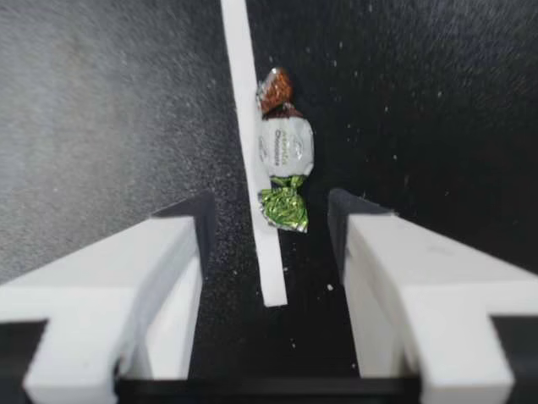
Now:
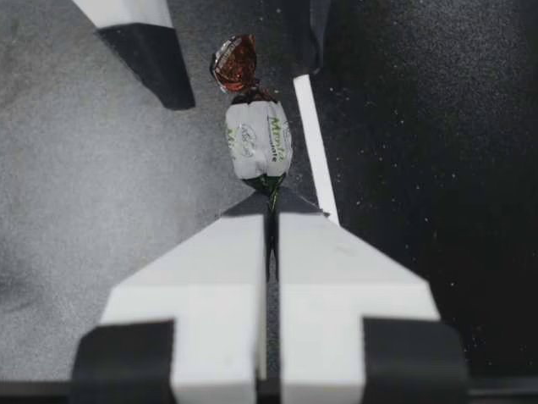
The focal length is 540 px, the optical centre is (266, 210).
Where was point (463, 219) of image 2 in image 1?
[450, 180]
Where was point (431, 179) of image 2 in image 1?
[409, 119]
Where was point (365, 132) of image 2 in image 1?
[318, 42]
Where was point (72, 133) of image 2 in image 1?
out of view
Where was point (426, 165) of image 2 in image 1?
[403, 97]
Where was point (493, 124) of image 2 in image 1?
[504, 42]
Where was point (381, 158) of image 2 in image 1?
[338, 83]
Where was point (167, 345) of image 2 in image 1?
on the gripper
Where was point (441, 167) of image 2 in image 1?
[425, 101]
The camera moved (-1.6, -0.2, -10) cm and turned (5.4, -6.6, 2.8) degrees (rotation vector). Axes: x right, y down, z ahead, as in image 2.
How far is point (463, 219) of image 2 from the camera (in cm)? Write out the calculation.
In image 1: (450, 180)
Lens distortion: small
Without the rotation = (450, 180) rotated by (-5.4, 6.6, -2.8) degrees = (522, 220)
Parallax in x = 522 - 463 = 59 px
Pixels from centre = 522 - 266 = 256 px
Depth = (focal length × move right - pixels from centre × move ahead) / parallax = (540 × (-1.6) - 256 × (-10)) / 59 = (-864 - (-2560)) / 59 = 1696 / 59 = 28.7 cm
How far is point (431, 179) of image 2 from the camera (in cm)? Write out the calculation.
In image 1: (409, 119)
Lens distortion: small
Without the rotation = (409, 119) rotated by (-5.4, 6.6, -2.8) degrees = (472, 160)
Parallax in x = 472 - 431 = 41 px
Pixels from centre = 472 - 266 = 206 px
Depth = (focal length × move right - pixels from centre × move ahead) / parallax = (540 × (-1.6) - 206 × (-10)) / 41 = (-864 - (-2060)) / 41 = 1196 / 41 = 29.2 cm
